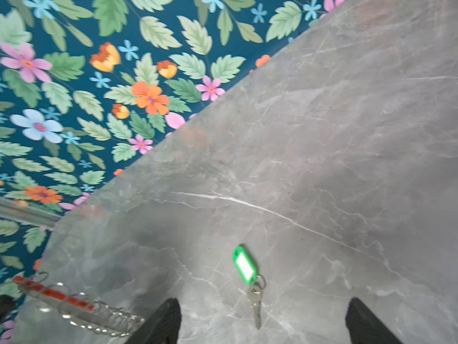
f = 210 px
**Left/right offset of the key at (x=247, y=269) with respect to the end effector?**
left 1.2 cm

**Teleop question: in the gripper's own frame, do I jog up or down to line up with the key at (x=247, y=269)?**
down

